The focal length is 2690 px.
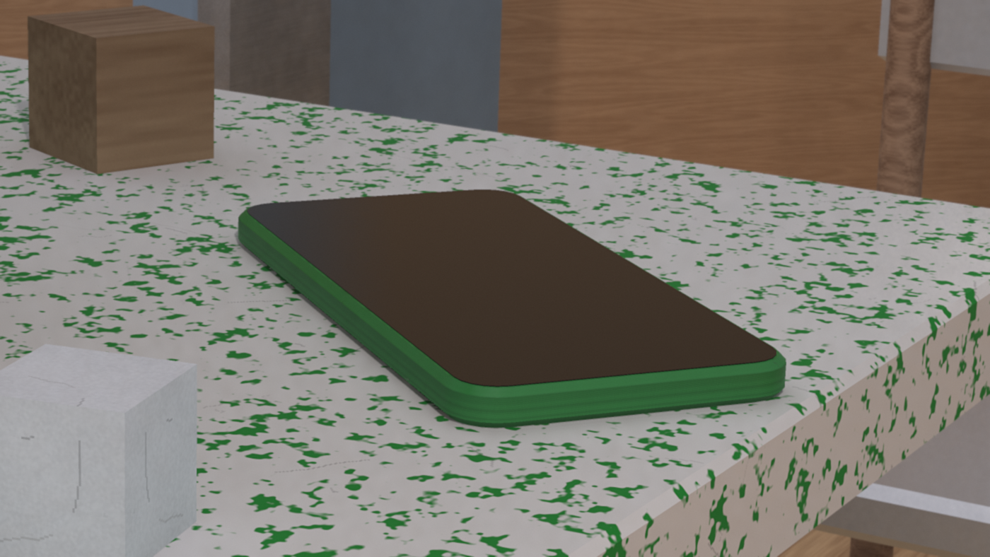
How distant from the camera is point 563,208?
2.209 feet

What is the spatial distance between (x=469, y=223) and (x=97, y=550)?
21.0 cm

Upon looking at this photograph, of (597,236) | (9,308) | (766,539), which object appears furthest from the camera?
(597,236)

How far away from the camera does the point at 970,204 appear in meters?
3.307

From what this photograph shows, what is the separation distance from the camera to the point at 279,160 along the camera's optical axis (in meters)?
0.713

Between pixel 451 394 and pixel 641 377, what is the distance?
0.037m

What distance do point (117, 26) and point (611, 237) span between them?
5.78 inches

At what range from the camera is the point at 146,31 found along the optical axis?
2.273 feet

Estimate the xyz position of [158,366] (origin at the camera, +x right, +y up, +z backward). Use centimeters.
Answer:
(-5.6, -1.5, -44.5)

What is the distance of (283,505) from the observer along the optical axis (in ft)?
1.521

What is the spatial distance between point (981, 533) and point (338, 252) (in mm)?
739

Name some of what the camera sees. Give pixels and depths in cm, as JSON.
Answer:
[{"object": "cube", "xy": [121, 88], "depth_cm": 69.0}]

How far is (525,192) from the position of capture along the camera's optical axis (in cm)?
68.8

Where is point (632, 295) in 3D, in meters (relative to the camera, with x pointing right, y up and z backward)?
(0.029, -0.004, -0.569)

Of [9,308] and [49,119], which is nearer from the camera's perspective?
[9,308]

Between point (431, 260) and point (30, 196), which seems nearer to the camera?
point (431, 260)

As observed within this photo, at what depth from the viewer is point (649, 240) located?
64.5 cm

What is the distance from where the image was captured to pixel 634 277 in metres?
0.582
